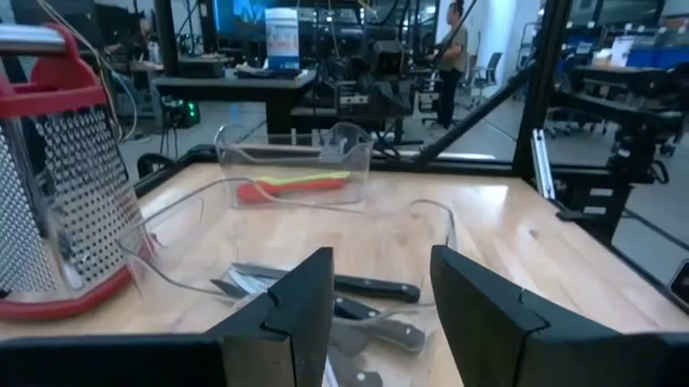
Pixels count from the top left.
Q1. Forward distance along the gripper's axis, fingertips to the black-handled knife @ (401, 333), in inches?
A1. roughly 5.3 in

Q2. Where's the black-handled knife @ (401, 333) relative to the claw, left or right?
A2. right

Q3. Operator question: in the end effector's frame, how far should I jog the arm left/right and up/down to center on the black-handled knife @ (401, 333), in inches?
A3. right by 1.3 in, then down by 5.9 in

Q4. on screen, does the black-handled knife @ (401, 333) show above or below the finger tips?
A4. below

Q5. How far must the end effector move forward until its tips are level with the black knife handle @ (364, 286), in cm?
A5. roughly 20.5 cm

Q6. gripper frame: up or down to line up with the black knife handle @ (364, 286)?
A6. down

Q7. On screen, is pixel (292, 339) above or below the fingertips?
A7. below

